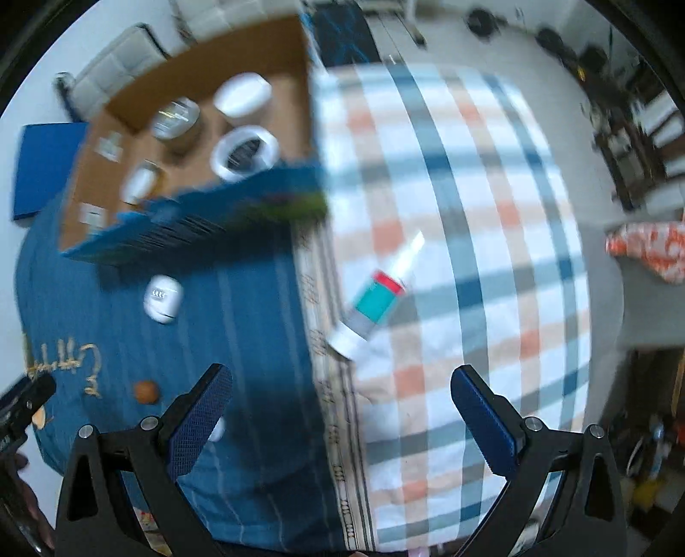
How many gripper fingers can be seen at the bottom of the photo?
There are two gripper fingers.
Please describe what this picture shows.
A gripper's two fingers reach over a table with a blue cloth and a checked cloth, where a tube with a pointed white tip lies near an open cardboard box holding a few small containers.
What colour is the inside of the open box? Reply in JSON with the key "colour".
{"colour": "brown"}
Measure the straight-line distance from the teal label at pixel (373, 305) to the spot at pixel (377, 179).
Approximately 12.5 centimeters.
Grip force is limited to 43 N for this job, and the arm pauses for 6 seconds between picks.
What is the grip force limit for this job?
The grip force limit is 43 N.
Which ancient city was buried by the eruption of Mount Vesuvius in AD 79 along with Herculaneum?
Pompeii
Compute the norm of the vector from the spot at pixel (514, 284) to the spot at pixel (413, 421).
Approximately 16.9 centimeters.
